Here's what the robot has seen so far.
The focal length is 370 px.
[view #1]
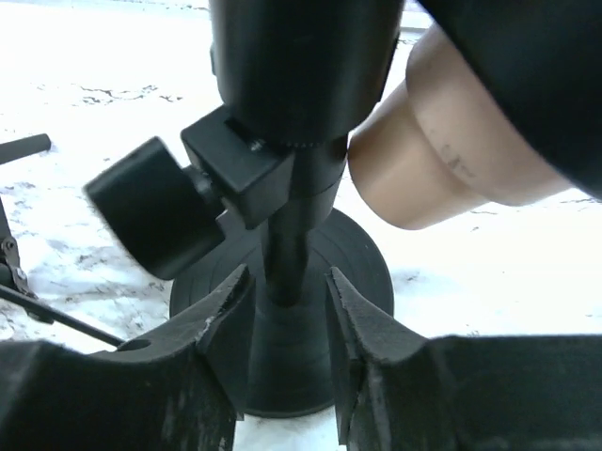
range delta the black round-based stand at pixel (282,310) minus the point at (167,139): -5.0 cm
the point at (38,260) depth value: 19.4 cm
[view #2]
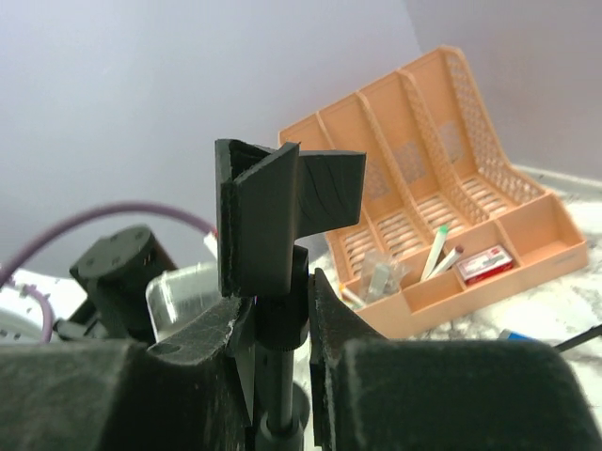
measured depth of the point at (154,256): 26.4 cm
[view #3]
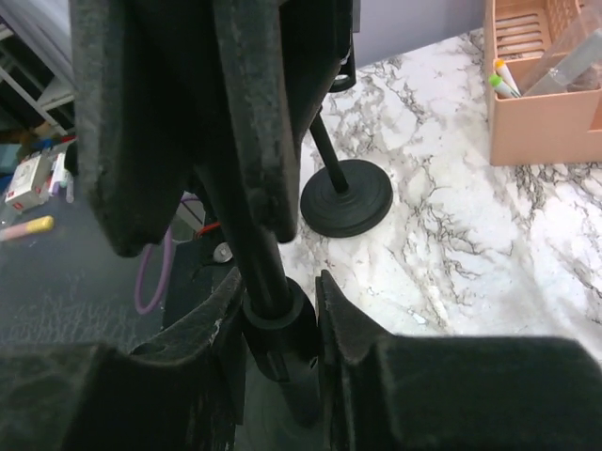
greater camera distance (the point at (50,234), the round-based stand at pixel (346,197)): The point at (50,234)
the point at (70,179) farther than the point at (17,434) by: 67.2 cm
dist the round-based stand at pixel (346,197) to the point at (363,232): 4.6 cm
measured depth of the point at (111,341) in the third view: 43.4 cm
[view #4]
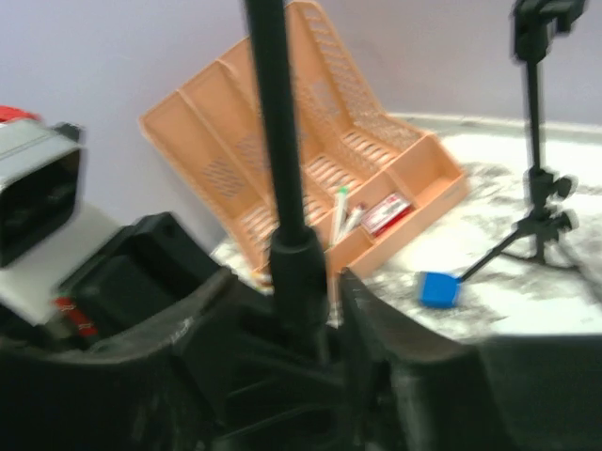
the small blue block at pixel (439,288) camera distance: 45.1 cm
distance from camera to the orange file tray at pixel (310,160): 76.7 cm
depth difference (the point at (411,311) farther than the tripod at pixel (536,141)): 17.5 cm
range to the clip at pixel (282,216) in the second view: 10.6 cm
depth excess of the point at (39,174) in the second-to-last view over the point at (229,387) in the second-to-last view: 62.5 cm
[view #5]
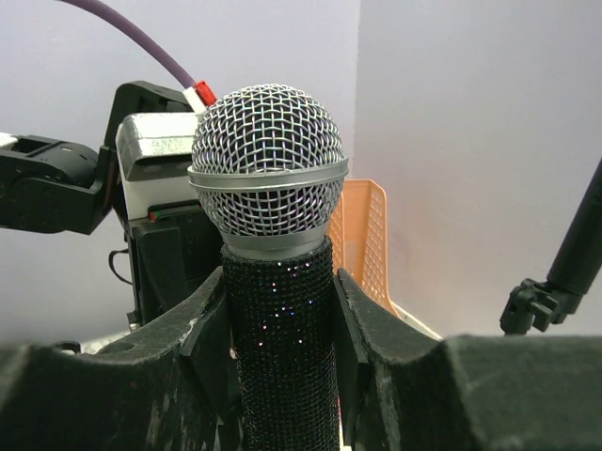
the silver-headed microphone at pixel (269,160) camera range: 10.5 cm
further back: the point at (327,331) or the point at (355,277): The point at (355,277)
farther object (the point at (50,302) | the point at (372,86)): The point at (372,86)
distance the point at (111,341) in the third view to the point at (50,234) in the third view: 30.2 cm
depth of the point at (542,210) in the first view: 22.9 cm
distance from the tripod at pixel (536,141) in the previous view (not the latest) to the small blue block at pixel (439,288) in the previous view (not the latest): 21.3 cm
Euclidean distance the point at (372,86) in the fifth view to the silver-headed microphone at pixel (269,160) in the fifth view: 74.3 cm
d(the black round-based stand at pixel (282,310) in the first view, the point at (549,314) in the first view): 14.9 cm
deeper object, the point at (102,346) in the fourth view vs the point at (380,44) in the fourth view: The point at (380,44) in the fourth view
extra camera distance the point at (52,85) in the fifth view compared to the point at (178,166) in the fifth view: 36.1 cm
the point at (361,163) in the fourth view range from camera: 60.8 cm
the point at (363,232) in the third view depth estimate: 41.4 cm
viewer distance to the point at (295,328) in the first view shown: 17.7 cm
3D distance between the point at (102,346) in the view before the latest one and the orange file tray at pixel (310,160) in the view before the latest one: 71.5 cm
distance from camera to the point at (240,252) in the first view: 19.4 cm
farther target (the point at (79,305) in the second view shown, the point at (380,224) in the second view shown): The point at (380,224) in the second view shown
